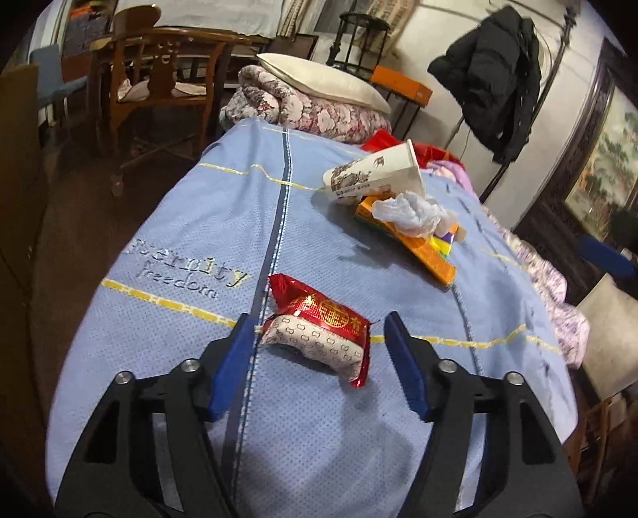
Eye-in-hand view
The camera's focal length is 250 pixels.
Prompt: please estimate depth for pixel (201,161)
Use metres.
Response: approximately 0.225 metres

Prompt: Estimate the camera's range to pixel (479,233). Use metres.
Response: approximately 0.324 metres

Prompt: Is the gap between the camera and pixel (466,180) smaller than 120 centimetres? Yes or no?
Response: yes

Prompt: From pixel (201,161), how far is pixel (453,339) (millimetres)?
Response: approximately 286 millimetres

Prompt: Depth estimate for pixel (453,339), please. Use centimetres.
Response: approximately 15.9 centimetres

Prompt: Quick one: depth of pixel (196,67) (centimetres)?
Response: approximately 150.8 centimetres

